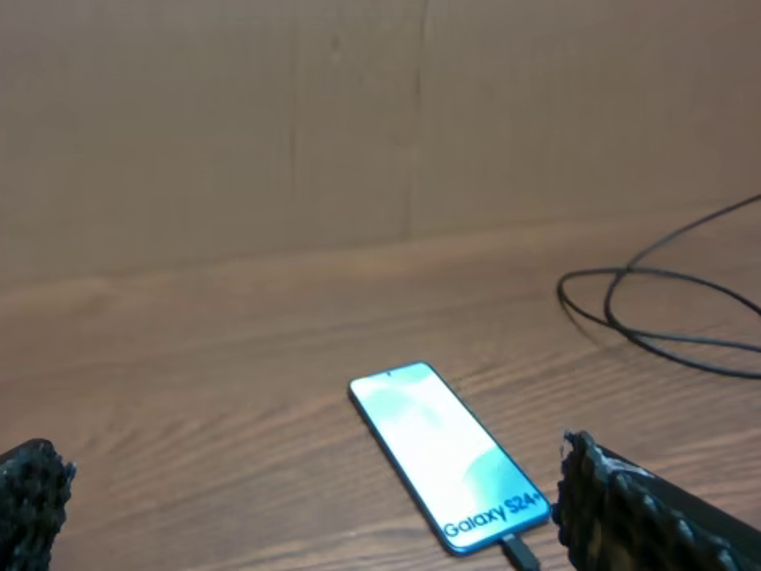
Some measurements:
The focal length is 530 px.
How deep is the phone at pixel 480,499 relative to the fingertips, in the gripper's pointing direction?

16.8 centimeters

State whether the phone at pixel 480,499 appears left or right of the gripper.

right

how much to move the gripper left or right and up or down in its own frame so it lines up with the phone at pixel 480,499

10.4 centimeters to the right and 19.9 centimeters down

